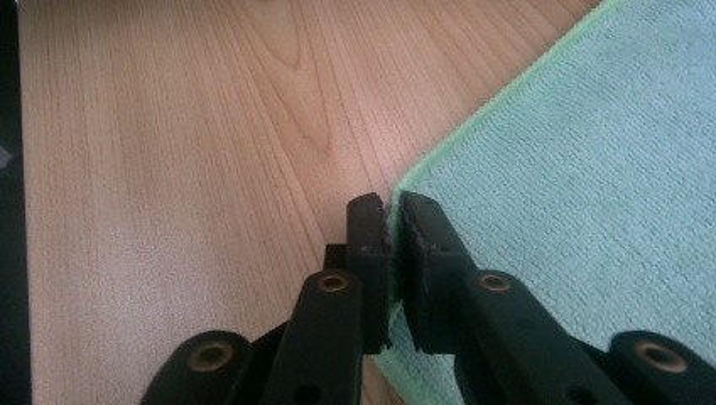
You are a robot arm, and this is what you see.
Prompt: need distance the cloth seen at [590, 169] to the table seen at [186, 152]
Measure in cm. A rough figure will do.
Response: 14

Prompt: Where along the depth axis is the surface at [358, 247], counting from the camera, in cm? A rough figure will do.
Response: 8

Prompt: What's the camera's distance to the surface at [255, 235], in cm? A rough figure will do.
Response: 12

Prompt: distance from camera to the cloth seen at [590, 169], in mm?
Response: 124

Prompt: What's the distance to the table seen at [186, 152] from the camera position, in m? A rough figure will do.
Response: 0.13

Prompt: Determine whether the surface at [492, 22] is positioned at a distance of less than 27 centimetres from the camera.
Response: yes

